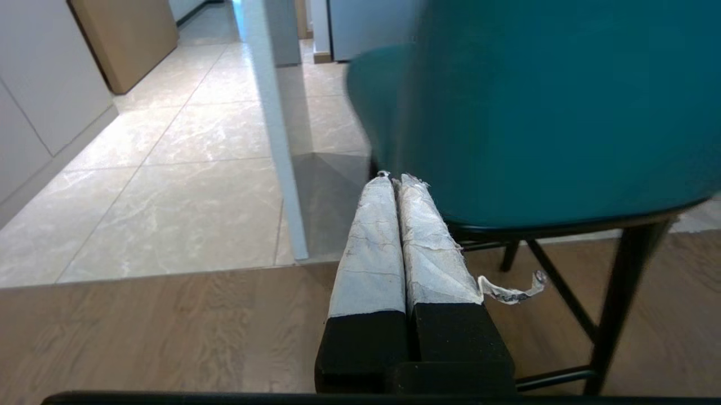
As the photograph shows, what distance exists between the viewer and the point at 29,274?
1054 mm

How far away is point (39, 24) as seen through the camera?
144.7cm

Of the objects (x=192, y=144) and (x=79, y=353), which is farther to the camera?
(x=192, y=144)

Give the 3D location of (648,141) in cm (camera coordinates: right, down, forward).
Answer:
(21.3, -4.9, 26.9)

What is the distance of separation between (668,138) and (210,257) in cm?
107.7

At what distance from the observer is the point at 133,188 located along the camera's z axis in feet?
4.489

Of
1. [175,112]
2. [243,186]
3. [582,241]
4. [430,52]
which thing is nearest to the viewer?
[430,52]

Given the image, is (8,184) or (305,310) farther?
(8,184)

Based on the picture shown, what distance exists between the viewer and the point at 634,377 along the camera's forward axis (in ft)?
2.580

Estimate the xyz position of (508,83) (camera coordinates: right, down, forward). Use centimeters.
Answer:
(9.3, -7.9, 23.1)

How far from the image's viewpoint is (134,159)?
1.535 meters

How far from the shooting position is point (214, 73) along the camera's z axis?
2.333 m

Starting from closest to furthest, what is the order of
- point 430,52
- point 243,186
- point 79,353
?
point 430,52 → point 79,353 → point 243,186

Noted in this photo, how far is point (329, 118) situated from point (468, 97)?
61.80 inches

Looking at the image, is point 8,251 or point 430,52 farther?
point 8,251

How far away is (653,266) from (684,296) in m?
0.101

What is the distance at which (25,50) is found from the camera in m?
1.376

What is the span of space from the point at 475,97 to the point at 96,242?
129.8cm

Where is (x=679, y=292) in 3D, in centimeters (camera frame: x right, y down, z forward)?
(83.0, 22.2, 94.5)

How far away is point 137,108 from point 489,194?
2.159 m

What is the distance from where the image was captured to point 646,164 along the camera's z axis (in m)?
0.290

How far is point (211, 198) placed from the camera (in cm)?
130.4

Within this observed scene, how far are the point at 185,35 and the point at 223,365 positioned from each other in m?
3.161
